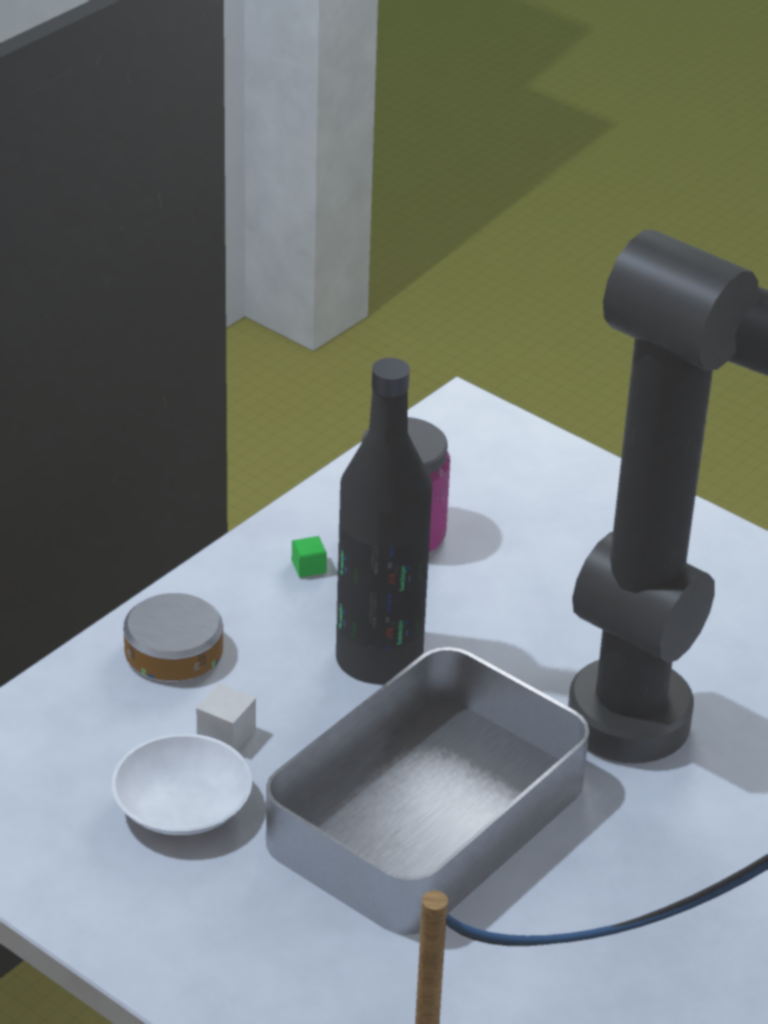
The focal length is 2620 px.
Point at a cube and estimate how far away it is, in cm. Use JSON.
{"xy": [309, 556], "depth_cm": 232.2}
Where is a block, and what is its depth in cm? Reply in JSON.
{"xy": [227, 716], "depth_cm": 213.6}
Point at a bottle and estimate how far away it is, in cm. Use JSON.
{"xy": [383, 539], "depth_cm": 212.9}
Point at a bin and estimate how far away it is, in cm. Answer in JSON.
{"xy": [425, 787], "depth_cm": 212.4}
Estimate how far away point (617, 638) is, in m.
2.11
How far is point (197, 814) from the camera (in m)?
2.09
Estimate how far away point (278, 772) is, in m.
2.05
